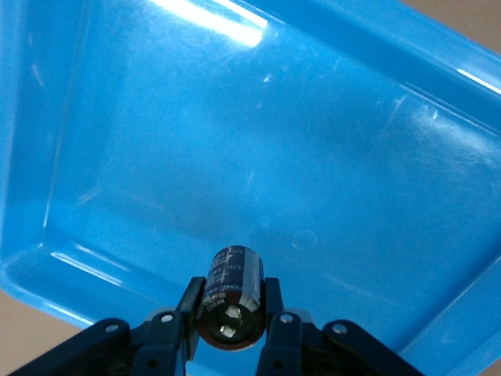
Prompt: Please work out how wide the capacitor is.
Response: around 2.6 centimeters

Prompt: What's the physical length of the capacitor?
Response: around 5.0 centimeters

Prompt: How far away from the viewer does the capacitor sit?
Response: around 12.3 centimeters

